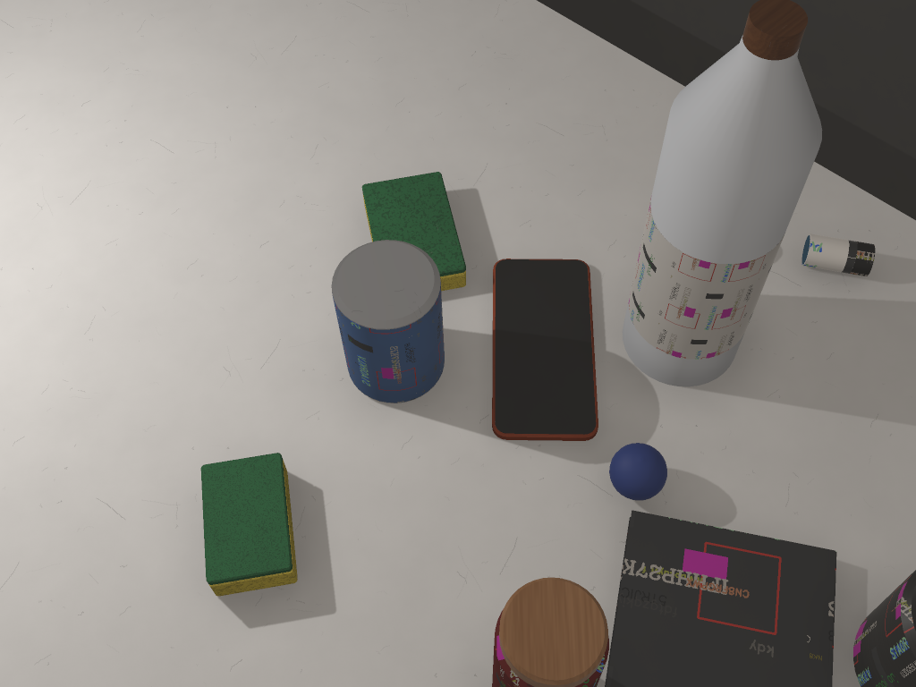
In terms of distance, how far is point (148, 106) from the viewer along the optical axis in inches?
37.11

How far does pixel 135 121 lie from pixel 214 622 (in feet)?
1.551

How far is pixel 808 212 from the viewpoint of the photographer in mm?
865

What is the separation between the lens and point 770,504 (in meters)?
0.728

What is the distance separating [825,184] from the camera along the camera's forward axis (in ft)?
2.890

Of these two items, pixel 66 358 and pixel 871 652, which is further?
pixel 66 358

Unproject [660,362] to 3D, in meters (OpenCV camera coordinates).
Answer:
(0.149, 0.014, 0.761)

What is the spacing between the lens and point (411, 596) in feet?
2.287

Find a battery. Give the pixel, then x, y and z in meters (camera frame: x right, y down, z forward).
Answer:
(838,255), at (0.298, -0.069, 0.813)

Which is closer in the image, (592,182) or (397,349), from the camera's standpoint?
(397,349)

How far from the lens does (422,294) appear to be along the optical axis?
0.694 meters

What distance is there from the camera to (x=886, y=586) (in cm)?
69.6

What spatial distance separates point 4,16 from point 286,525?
63.2cm

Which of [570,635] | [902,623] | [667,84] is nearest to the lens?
[570,635]

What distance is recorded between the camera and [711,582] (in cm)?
68.5

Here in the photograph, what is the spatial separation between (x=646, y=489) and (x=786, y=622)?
0.122 meters

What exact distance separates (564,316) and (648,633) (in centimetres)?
25.2

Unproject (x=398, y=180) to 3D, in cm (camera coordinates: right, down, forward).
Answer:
(-4.9, -13.5, 85.6)
